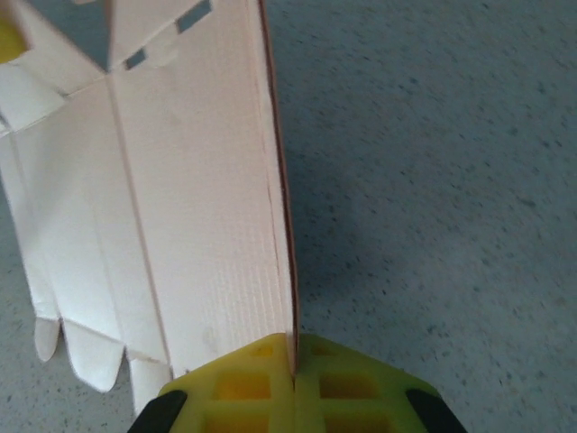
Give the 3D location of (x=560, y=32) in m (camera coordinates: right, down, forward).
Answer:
(0.174, -0.121, 0.225)

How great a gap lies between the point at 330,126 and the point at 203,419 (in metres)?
0.224

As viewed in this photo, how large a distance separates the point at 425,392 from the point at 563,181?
0.211 metres

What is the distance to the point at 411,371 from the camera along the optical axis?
8.43 inches

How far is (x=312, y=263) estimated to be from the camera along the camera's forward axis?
240 millimetres

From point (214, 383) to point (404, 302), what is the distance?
178mm

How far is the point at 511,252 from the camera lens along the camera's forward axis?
8.32 inches

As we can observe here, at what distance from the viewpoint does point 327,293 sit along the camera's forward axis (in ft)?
0.769

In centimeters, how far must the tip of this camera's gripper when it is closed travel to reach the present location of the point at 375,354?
14.7

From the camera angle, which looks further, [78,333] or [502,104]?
[78,333]

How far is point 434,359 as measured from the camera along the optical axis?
0.696 feet

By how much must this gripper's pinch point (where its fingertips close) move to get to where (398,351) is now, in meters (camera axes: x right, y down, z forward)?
(0.066, 0.047, 0.125)

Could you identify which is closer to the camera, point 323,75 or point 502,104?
point 502,104

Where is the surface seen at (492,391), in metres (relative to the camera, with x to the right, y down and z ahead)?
(0.117, 0.099, 0.202)

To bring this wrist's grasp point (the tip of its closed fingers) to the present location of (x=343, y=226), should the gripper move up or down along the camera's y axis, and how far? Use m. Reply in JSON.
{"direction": "up", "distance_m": 0.030}

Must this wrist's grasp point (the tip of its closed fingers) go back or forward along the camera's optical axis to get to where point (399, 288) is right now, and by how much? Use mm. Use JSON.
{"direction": "forward", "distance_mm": 131}

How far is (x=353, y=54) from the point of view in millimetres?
258

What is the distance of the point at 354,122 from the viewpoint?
0.249m

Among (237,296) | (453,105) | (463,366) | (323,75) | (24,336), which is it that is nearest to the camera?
(237,296)

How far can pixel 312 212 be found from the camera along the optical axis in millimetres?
246

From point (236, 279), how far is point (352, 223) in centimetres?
12.5

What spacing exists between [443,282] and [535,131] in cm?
11.1

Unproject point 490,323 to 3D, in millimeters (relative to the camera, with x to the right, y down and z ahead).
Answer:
(119, 61, 208)

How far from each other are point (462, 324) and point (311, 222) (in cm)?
11.3

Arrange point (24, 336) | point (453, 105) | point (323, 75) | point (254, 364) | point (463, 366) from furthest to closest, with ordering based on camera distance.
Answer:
point (24, 336)
point (323, 75)
point (453, 105)
point (463, 366)
point (254, 364)

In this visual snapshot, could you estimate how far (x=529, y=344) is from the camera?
0.201m
